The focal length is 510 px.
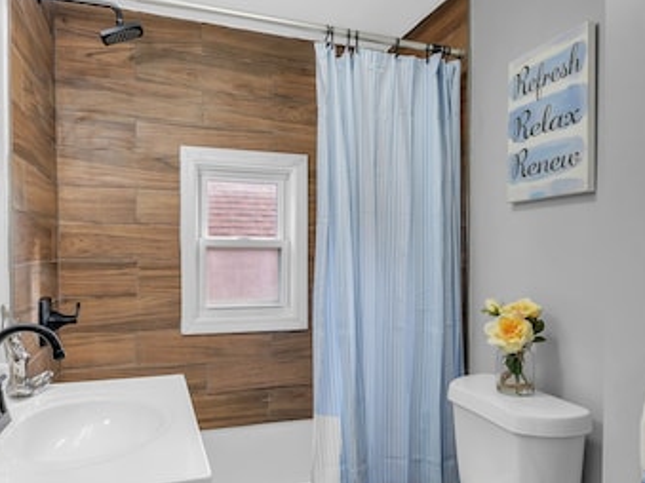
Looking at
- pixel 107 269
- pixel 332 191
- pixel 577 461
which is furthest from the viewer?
pixel 107 269

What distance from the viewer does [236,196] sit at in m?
2.59

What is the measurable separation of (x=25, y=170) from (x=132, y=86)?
734mm

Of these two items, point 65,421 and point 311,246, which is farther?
point 311,246

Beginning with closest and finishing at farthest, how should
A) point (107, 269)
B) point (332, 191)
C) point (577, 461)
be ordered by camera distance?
point (577, 461) < point (332, 191) < point (107, 269)

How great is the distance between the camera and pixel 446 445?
1975 mm

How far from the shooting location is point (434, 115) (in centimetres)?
206

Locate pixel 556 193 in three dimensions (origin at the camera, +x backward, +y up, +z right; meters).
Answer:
(-1.62, 0.15, 0.75)

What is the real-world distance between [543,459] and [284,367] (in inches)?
56.4

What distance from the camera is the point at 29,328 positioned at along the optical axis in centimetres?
137

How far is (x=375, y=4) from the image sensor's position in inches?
91.9

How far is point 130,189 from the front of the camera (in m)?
2.40

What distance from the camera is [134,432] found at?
1.51 meters

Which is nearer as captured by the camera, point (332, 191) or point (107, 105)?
point (332, 191)

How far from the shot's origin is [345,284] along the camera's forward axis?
74.8 inches

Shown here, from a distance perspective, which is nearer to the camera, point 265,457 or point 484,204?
point 484,204

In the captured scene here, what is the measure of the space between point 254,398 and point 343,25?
1.89 meters

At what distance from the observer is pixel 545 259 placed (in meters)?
1.70

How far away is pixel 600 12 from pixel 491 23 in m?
0.54

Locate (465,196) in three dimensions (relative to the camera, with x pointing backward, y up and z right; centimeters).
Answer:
(-216, 19, 61)

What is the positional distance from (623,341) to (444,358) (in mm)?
1099

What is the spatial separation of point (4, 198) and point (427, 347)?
156 cm

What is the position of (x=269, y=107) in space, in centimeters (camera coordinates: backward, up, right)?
(-262, 67, -26)
